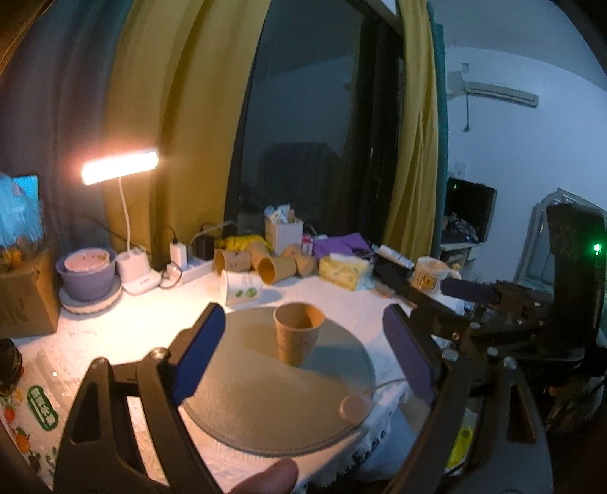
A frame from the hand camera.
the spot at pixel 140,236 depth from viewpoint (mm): 481
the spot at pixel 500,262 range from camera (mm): 1515
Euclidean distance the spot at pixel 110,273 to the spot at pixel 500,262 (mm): 2480
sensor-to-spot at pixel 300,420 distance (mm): 236
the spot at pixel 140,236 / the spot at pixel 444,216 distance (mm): 1889
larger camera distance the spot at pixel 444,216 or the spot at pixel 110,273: spot at pixel 444,216
